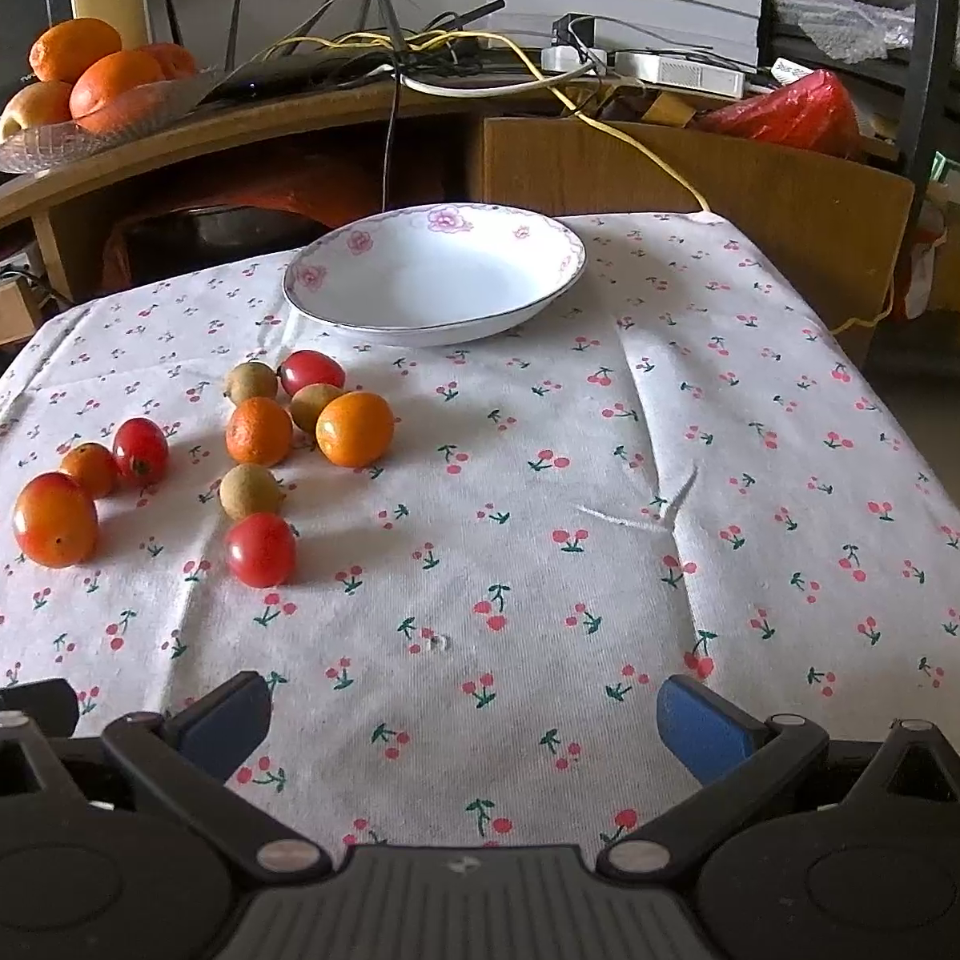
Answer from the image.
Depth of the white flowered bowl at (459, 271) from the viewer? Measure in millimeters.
About 376 millimeters.
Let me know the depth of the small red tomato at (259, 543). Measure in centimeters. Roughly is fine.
About 22 centimeters.
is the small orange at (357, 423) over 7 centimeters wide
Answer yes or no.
No.
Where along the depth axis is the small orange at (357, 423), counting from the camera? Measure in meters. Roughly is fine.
About 0.25 meters.
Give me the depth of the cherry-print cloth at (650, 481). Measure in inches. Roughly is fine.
About 10 inches.
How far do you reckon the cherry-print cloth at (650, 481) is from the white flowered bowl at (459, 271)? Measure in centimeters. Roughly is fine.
About 22 centimeters.
